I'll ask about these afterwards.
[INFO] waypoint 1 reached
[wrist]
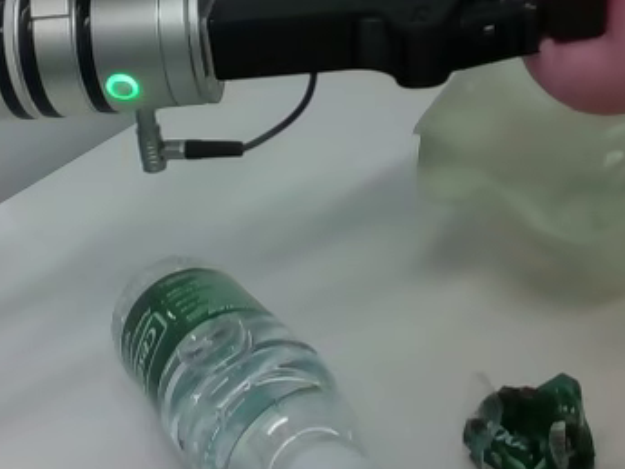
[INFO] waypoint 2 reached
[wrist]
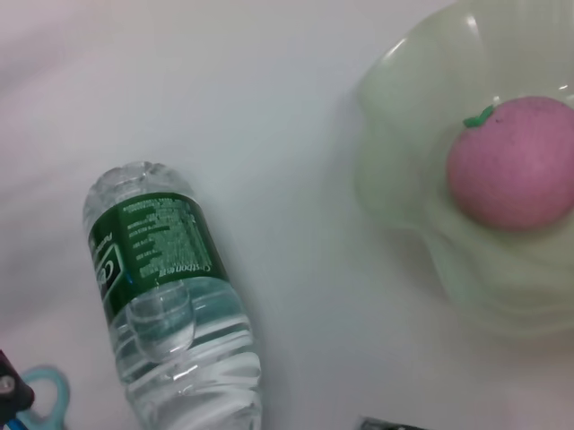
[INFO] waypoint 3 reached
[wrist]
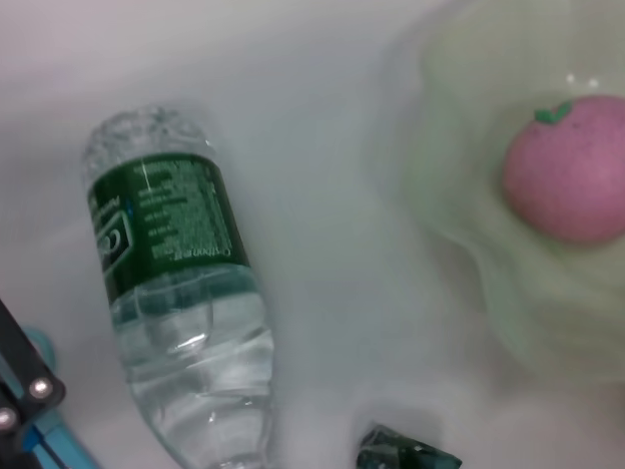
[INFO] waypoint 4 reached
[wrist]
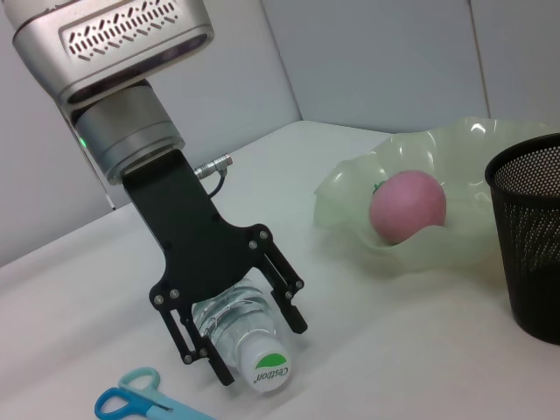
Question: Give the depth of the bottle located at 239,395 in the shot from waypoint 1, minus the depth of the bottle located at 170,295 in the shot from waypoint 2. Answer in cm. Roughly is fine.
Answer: 13

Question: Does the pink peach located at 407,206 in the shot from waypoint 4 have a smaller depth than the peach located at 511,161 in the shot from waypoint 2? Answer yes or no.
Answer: No.

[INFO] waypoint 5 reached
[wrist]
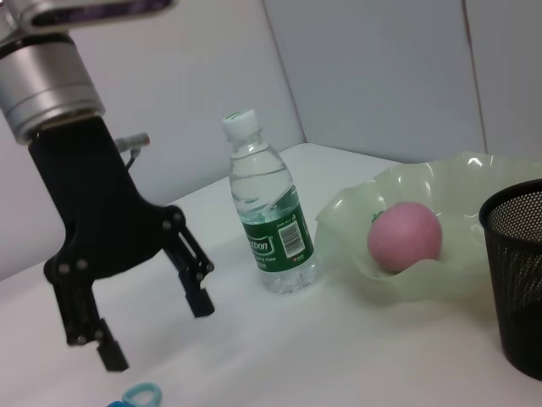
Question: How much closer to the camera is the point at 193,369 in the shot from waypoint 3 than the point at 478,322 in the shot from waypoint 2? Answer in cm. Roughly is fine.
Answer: 4

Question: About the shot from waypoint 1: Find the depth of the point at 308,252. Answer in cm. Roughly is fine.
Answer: 55

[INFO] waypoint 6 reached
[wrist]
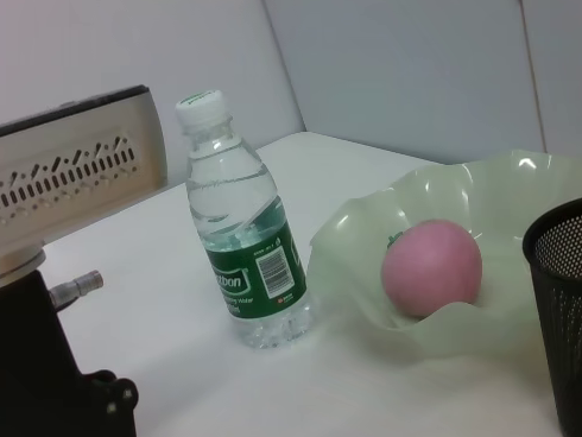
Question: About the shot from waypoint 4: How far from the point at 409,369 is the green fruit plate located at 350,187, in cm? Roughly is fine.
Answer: 22

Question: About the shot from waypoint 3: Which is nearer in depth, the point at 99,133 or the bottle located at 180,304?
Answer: bottle located at 180,304

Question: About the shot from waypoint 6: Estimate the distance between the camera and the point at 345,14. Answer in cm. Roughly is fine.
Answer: 75

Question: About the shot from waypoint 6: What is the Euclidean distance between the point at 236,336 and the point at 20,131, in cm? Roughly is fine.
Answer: 29

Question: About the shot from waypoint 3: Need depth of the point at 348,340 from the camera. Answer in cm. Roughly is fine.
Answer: 27

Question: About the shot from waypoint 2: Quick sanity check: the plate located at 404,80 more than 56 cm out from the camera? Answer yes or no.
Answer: No.

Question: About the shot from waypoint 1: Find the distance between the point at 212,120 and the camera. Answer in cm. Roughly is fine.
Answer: 78

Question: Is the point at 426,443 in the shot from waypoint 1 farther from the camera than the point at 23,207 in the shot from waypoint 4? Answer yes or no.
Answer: No.

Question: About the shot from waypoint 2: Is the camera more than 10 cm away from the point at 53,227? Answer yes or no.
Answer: Yes.

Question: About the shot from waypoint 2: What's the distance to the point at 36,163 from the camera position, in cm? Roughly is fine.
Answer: 37

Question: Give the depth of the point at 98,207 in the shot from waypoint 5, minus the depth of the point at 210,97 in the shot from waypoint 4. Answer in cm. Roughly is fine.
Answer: -55

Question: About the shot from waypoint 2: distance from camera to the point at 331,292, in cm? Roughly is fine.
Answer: 28

